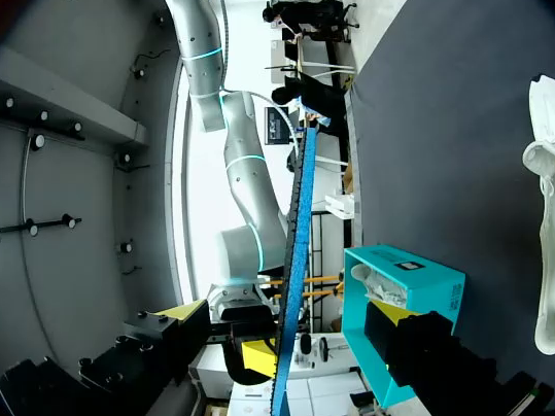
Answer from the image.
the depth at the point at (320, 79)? roughly 304 cm
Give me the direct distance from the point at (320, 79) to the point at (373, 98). roughly 298 cm
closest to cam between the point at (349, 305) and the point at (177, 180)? the point at (349, 305)
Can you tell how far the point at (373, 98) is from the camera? roughly 63 cm
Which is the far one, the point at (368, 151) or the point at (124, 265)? the point at (124, 265)
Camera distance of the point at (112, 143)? roughly 225 cm
